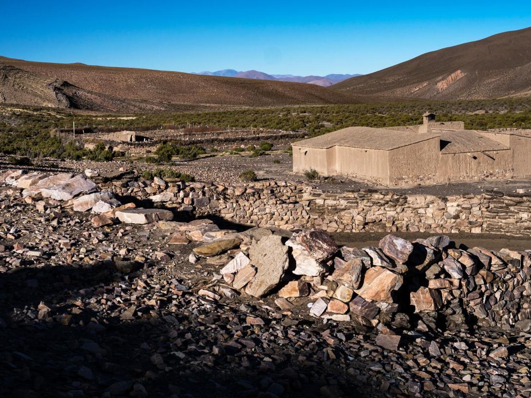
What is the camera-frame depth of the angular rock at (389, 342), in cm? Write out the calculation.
Opposite edges: (375, 339), (399, 343)
Actual size across the view ≈ 22.8 cm
Size in pixels = √((399 − 375)² + (343 − 339)²) = 24 px
Focal length ≈ 620 px
Distance from the camera = focal length × actual size / size in pixels = 620 × 22.8 / 24 = 589.0 cm
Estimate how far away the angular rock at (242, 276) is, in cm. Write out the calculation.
Opposite edges: (232, 286), (254, 267)
Actual size across the view ≈ 34.3 cm
Size in pixels = √((254 − 232)² + (286 − 267)²) = 29 px
Distance from the camera = focal length × actual size / size in pixels = 620 × 34.3 / 29 = 733.3 cm
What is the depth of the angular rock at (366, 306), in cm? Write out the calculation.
Opposite edges: (350, 301), (376, 315)
Actual size across the view ≈ 31.3 cm
Size in pixels = √((376 − 350)² + (315 − 301)²) = 30 px
Distance from the camera = focal length × actual size / size in pixels = 620 × 31.3 / 30 = 646.9 cm
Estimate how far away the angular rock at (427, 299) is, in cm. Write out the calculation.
Opposite edges: (410, 299), (441, 299)
Actual size across the view ≈ 35.2 cm
Size in pixels = 441 − 410 = 31 px
Distance from the camera = focal length × actual size / size in pixels = 620 × 35.2 / 31 = 704.0 cm
